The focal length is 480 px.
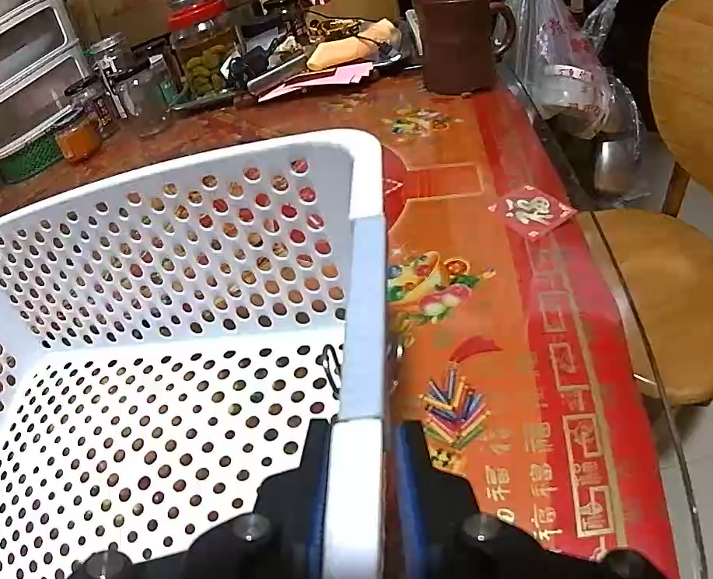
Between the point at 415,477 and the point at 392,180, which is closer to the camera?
the point at 415,477

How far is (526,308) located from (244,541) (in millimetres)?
233

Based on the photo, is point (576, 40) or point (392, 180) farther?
point (576, 40)

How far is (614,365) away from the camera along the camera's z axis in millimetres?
230

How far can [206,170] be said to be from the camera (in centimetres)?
20.9

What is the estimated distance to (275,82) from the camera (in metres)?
0.566

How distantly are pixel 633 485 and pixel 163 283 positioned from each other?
268mm

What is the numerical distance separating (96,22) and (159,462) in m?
1.114

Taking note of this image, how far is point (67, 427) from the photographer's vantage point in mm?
254

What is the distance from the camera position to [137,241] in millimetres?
239

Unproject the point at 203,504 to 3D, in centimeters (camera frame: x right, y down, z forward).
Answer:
(-7.5, 10.3, 20.7)

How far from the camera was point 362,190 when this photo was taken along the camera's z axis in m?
0.158

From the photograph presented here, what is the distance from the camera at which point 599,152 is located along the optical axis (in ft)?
2.614

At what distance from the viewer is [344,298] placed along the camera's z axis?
9.98 inches

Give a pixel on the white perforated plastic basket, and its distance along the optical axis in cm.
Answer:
(120, 321), 27.9 cm

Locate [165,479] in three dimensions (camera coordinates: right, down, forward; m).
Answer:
(-0.100, 0.097, 0.220)

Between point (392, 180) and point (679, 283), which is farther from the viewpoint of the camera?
point (679, 283)

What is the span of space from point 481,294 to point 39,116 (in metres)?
0.754
